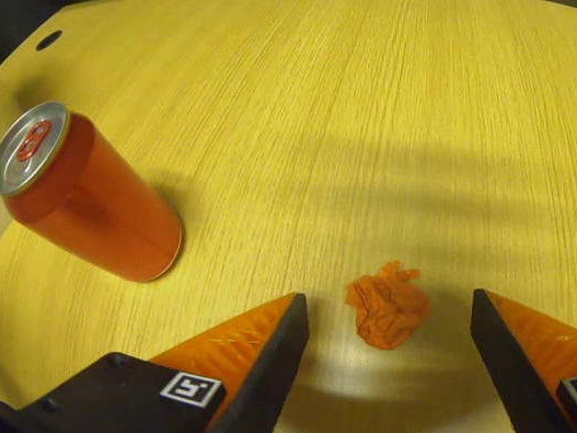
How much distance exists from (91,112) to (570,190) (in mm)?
410

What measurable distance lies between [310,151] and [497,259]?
0.451 feet

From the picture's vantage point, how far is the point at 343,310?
0.176 m

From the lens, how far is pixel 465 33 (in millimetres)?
253

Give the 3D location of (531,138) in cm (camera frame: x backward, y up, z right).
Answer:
(-19.3, 5.7, 16.5)

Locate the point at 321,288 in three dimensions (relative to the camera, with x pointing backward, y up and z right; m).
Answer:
(-0.184, -0.044, 0.016)

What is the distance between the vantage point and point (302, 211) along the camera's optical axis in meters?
0.206

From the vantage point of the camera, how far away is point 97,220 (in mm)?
144

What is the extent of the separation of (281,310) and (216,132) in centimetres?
15.9

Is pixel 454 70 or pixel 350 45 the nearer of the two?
pixel 454 70

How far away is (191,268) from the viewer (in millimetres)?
204

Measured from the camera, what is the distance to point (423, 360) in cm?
15.6

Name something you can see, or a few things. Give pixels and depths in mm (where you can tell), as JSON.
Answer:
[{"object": "wooden bench", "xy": [388, 116], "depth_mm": 225}, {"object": "crumpled paper", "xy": [387, 315], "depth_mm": 165}, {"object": "pop can", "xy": [87, 196]}]

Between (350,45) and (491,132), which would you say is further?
(350,45)

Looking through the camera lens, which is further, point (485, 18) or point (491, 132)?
point (485, 18)

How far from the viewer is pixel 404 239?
0.608ft

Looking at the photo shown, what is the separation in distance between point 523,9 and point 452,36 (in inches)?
5.16

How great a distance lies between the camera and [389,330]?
163 mm
